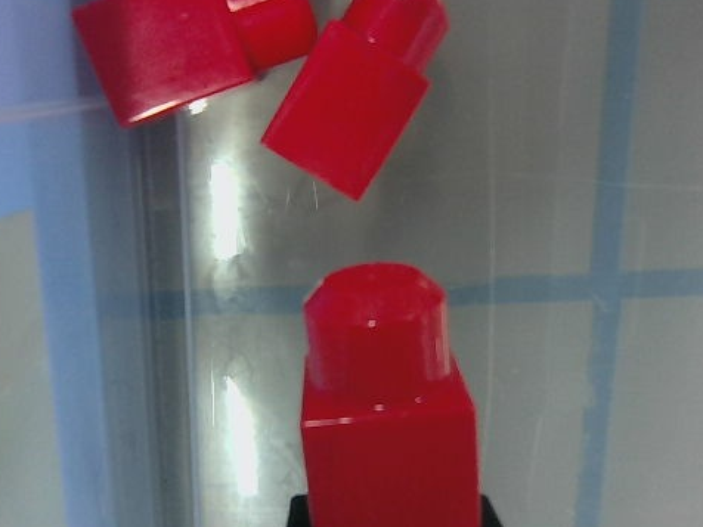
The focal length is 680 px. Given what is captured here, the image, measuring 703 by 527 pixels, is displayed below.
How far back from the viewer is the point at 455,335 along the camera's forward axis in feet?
0.782

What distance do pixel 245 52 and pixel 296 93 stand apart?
1.7cm

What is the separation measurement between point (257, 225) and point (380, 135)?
0.060 metres

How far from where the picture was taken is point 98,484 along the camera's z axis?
20.2 centimetres

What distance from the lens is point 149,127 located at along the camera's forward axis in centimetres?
21.4

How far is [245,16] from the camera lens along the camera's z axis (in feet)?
0.576

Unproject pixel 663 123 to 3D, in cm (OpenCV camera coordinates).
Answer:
(10.0, -4.5, 22.4)

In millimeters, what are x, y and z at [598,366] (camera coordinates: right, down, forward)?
(88, 37, 244)

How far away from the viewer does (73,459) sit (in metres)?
0.183

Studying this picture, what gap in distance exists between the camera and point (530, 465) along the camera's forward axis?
0.830 ft

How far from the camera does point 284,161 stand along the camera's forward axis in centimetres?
21.9

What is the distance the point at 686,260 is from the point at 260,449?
0.532 feet

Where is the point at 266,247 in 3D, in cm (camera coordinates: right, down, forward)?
(-2.8, -0.5, 22.6)

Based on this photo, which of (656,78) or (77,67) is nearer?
(77,67)

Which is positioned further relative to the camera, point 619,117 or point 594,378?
point 594,378

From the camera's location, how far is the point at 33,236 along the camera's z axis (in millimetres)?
159

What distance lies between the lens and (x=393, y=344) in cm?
11.9

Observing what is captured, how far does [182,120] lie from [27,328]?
0.283 ft

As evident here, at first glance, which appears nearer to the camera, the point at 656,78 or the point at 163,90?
the point at 163,90

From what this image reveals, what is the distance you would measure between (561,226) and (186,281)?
12.6 cm

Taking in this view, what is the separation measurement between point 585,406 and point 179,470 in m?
0.149

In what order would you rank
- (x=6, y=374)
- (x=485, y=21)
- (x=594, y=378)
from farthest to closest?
(x=594, y=378)
(x=485, y=21)
(x=6, y=374)

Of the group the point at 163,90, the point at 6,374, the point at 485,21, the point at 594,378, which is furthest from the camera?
the point at 594,378
